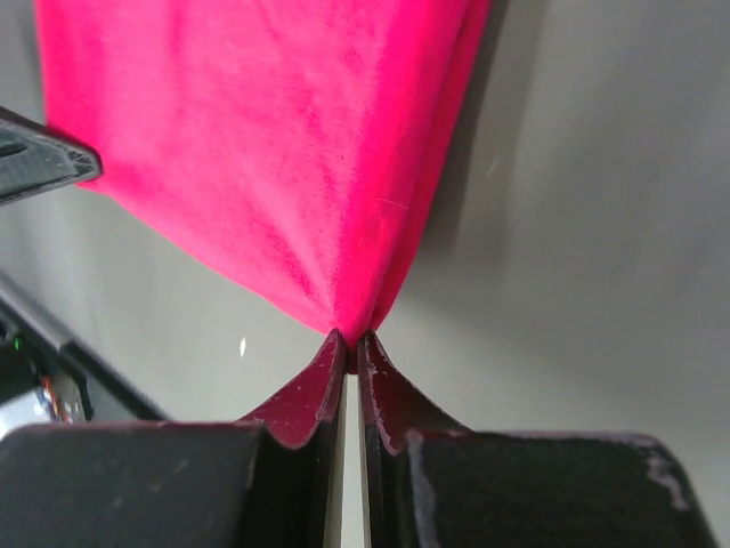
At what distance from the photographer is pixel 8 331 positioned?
18.68 inches

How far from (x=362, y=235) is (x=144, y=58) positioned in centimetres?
14.3

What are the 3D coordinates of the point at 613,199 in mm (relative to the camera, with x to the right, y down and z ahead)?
(66, -21, 117)

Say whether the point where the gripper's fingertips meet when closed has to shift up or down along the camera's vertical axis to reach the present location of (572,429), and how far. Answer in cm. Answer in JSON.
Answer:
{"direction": "down", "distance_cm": 3.0}

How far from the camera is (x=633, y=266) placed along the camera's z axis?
0.394 ft

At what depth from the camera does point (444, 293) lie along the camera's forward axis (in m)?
0.16

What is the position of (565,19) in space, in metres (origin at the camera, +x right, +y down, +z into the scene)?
(0.050, -0.064, 0.110)

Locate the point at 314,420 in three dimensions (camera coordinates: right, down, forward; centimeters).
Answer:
(-0.9, 2.4, 7.6)

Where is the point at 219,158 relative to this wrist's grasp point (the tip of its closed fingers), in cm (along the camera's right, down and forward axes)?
(-5.5, -6.8, 3.0)

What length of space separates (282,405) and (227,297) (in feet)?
0.54

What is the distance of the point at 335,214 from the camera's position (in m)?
0.14

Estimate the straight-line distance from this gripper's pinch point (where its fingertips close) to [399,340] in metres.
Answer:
0.03

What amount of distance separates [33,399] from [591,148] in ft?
2.02

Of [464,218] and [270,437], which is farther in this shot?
[464,218]

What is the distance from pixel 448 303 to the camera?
0.520ft

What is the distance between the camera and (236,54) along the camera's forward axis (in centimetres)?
15.8

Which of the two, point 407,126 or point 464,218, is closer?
point 407,126

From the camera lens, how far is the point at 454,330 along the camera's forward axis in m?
0.16

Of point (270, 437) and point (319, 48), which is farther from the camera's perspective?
point (319, 48)

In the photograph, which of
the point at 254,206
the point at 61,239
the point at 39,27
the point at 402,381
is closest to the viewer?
the point at 402,381

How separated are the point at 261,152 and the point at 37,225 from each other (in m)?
0.30

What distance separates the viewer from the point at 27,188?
0.782 ft

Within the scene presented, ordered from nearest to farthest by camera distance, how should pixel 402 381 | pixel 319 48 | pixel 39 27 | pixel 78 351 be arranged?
1. pixel 402 381
2. pixel 319 48
3. pixel 39 27
4. pixel 78 351

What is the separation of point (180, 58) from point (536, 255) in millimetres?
156

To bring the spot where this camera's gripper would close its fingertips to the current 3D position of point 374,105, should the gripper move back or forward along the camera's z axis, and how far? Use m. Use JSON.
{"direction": "back", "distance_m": 0.022}

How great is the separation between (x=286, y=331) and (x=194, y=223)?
2.60 inches

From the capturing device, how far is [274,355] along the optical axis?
230mm
